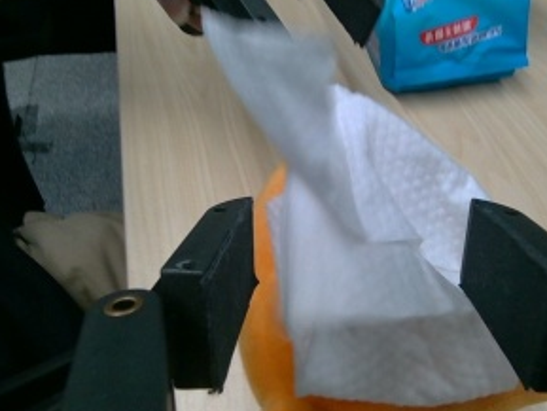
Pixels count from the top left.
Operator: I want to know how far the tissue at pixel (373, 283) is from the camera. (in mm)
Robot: Looks like 85 mm.
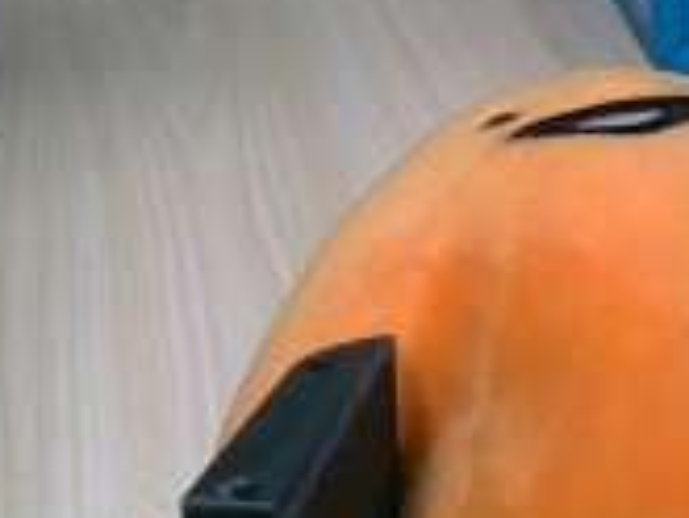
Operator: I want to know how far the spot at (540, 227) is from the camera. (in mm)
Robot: Looks like 94 mm.
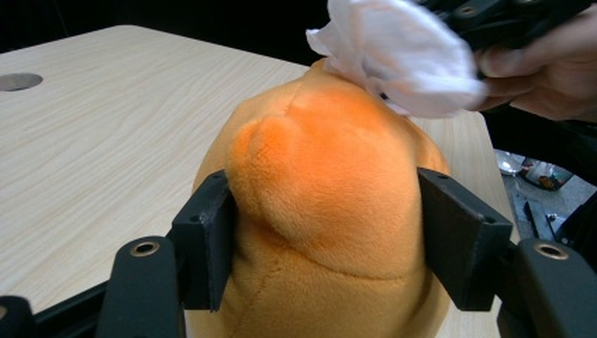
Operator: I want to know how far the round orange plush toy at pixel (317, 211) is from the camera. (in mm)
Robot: Looks like 72 mm.
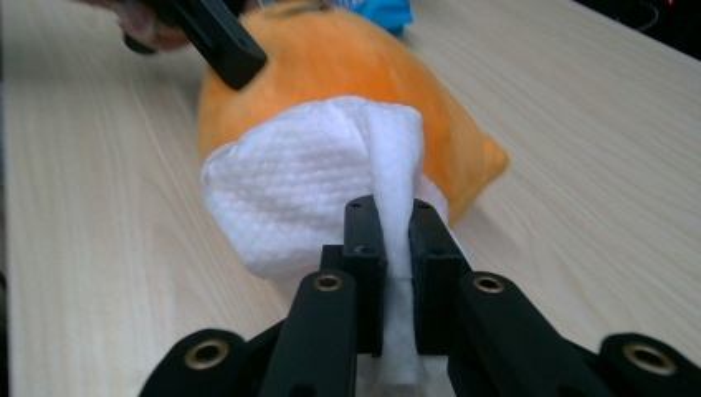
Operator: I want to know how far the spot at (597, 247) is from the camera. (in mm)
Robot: Looks like 211 mm.
